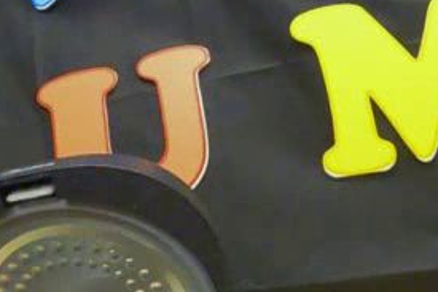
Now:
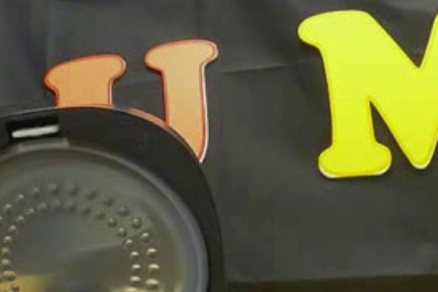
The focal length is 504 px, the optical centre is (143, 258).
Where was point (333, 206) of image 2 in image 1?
[341, 206]
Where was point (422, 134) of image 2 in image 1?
[426, 127]
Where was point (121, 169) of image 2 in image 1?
[122, 224]
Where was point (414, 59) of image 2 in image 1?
[411, 50]
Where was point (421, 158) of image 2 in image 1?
[426, 151]
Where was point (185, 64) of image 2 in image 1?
[178, 72]
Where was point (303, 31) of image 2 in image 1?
[295, 28]
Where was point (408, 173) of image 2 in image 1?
[414, 166]
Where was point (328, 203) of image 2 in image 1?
[336, 203]
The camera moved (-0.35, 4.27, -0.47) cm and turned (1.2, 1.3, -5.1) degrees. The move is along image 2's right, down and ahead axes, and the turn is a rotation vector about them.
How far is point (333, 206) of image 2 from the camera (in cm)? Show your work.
Same point in image 1: (341, 206)
Lens distortion: too large to triangulate
Depth ≈ 70.3 cm
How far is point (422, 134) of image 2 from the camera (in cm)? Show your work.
Same point in image 1: (426, 127)
Lens distortion: too large to triangulate
Depth ≈ 63.1 cm
